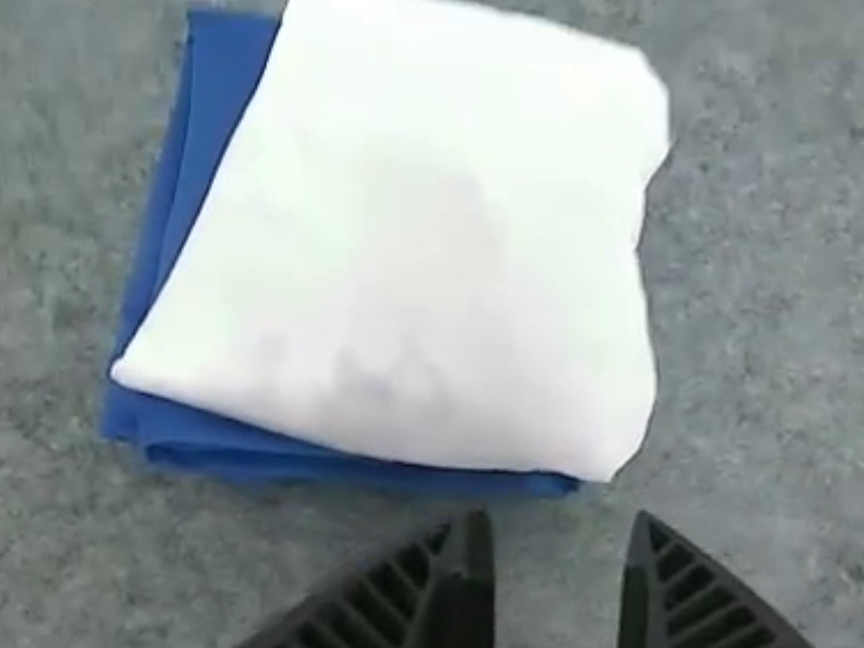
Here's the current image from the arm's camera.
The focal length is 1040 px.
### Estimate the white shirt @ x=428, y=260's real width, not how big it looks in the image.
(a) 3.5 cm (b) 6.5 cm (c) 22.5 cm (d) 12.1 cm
d

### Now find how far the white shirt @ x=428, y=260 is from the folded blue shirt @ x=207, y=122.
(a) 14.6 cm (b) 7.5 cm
b

